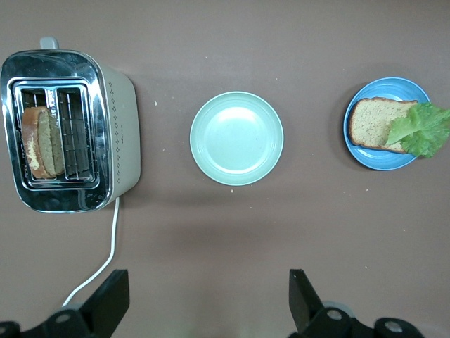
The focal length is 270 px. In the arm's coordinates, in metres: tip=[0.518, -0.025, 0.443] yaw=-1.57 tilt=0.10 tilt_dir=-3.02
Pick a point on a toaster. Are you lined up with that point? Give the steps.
Toaster: pixel (89, 98)
Where the gripper would land: (220, 163)
Error right in the image ~ -0.189 m
Error up in the image ~ 0.128 m
Image right, in the arm's axes = (cos(yaw), sin(yaw)) = (cos(-1.57), sin(-1.57)) = (0.001, -1.000)
Image up, in the arm's axes = (-sin(yaw), cos(yaw)) = (1.000, 0.001)
Move = error right * image right + error up * image up = -0.189 * (0.001, -1.000) + 0.128 * (1.000, 0.001) = (0.128, 0.189) m
Goal = tip + move = (0.518, -0.025) + (0.128, 0.189) = (0.646, 0.164) m
Length of the move = sqrt(0.128**2 + 0.189**2) = 0.228 m
Lined up (within 0.02 m)? 0.228 >= 0.02, so no
